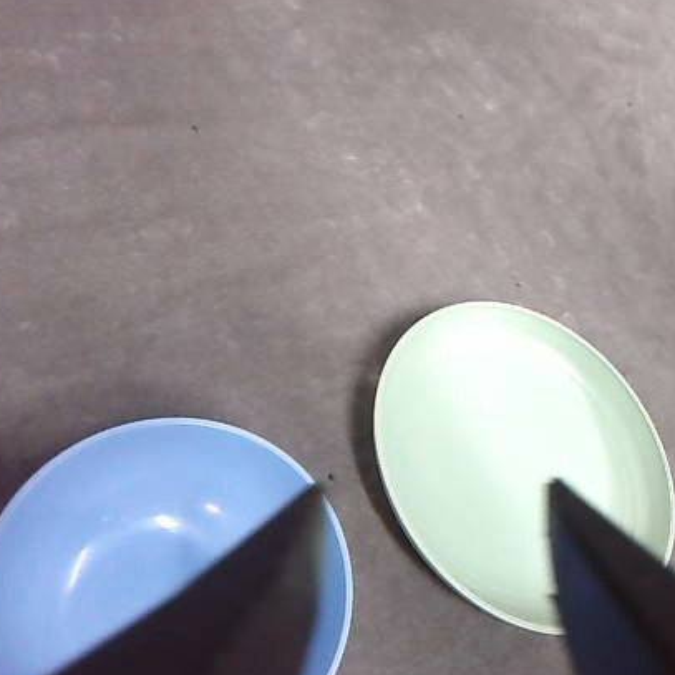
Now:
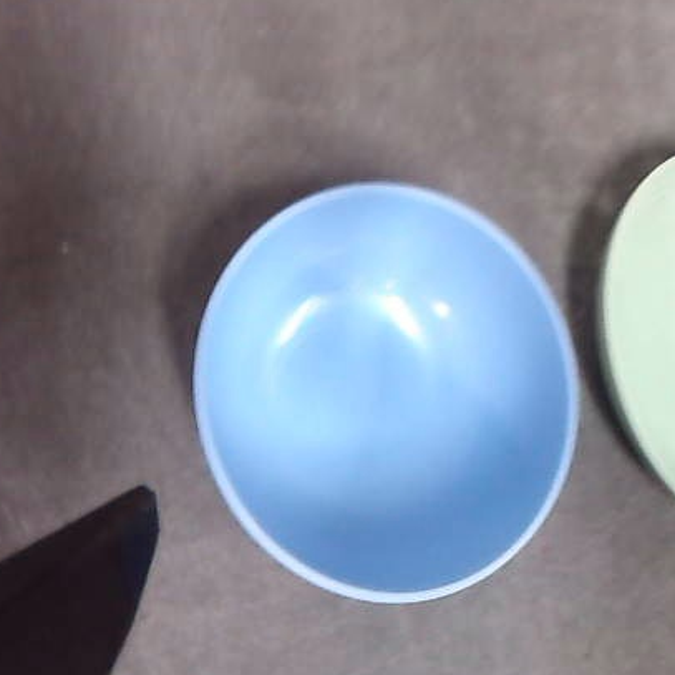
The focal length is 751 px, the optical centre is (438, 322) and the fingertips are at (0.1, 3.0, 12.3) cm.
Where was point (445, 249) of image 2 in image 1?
[210, 462]
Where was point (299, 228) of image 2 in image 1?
[57, 483]
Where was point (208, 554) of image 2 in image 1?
out of view
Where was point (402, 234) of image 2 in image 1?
[164, 460]
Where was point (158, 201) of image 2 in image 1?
out of view
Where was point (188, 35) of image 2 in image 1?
out of view
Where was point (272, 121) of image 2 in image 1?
[45, 396]
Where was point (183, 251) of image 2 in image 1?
out of view
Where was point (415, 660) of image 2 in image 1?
out of view
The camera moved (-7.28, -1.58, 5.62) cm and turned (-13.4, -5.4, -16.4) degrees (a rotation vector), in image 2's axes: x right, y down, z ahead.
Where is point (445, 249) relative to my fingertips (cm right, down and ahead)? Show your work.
Same point in image 1: (210, 462)
Lens distortion: small
With the camera's turn undone = (210, 462) rotated by (13.4, 5.4, 16.4) degrees = (281, 228)
Parallax in x = 281 - 445 = -164 px
Pixels from centre = 281 - 438 = -157 px
Depth = (focal length × move right - pixels from centre × move ahead) / parallax = (751 × (-7.28) - (-157) × 5.62) / (-164) = (-5467.28 - (-882.34)) / (-164) = -4584.94 / (-164) = 28.0 cm
Right of the camera = (x - centre x) × depth / focal length = (445 - 438) × 28.0 / 751 = 0.3 cm
Down from the camera = (y - centre y) × depth / focal length = (249 - 322) × 28.0 / 751 = -2.7 cm
Offset = (right, down, depth) - fingertips = (0.3, -2.7, 28.0) - (0.1, 3.0, 12.3) = (0.2, -5.7, 15.7) cm
Would closing now pinch that exact spot? no
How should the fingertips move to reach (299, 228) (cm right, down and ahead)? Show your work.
Same point in image 1: (57, 483)
Lens distortion: small
With the camera's turn undone = (57, 483) rotated by (13.4, 5.4, 16.4) degrees = (140, 206)
Parallax in x = 140 - 299 = -159 px
Pixels from centre = 140 - 438 = -298 px
Depth = (focal length × move right - pixels from centre × move ahead) / parallax = (751 × (-7.28) - (-298) × 5.62) / (-159) = (-5467.28 - (-1674.76)) / (-159) = -3792.52 / (-159) = 23.9 cm
Right of the camera = (x - centre x) × depth / focal length = (299 - 438) × 23.9 / 751 = -4.4 cm
Down from the camera = (y - centre y) × depth / focal length = (228 - 322) × 23.9 / 751 = -3.0 cm
Offset = (right, down, depth) - fingertips = (-4.4, -3.0, 23.9) - (0.1, 3.0, 12.3) = (-4.5, -6.0, 11.6) cm
Would closing now pinch that exact spot? no
